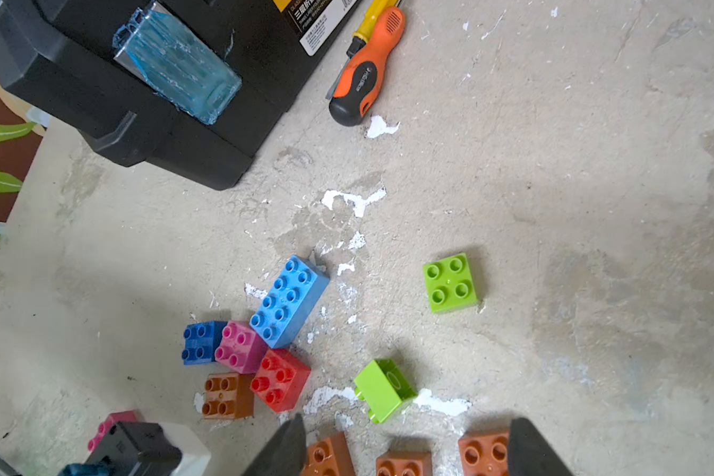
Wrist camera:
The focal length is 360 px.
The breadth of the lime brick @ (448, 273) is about 31 millimetres.
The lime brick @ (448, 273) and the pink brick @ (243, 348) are 175 millimetres apart.
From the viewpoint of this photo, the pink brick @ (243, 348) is 286 millimetres away.
